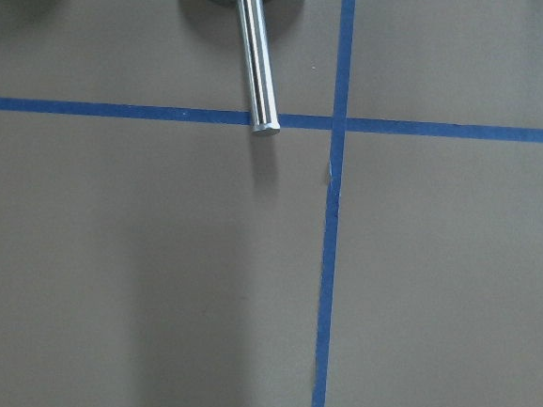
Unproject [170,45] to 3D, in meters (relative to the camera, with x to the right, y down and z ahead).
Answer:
(-0.077, -0.121, 0.330)

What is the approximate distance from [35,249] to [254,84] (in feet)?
0.71

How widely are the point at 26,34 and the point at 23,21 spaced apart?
0.035 feet

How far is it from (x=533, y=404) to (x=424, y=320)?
0.10 meters

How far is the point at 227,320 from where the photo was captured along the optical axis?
13.17 inches

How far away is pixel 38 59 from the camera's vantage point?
1.099 feet

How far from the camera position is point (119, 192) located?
0.34m

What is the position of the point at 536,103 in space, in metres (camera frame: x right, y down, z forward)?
(0.195, -0.073, 0.320)

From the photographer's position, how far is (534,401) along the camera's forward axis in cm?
32.6

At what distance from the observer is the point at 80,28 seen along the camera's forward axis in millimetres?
333

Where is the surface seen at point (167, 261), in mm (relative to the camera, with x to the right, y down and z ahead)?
(-80, 45, 335)

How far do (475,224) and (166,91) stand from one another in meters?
0.25

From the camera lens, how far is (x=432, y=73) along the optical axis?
1.059 ft

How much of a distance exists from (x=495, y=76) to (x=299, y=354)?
254mm

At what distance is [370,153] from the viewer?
1.070 feet

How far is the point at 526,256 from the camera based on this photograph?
1.061 feet

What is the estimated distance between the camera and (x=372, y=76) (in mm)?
325

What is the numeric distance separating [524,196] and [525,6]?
0.14 meters
